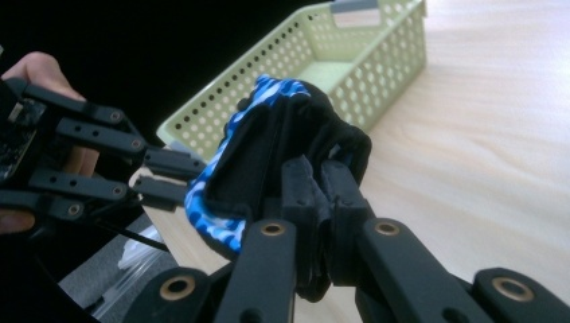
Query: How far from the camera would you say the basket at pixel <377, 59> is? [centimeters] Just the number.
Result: 28.6
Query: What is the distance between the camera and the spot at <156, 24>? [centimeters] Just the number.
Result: 76.4
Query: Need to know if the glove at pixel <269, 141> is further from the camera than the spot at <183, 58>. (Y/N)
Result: N.
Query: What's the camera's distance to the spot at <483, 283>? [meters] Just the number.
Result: 0.054
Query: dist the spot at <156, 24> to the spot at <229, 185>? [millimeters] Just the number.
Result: 818
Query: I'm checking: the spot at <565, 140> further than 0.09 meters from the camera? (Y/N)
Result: Y.
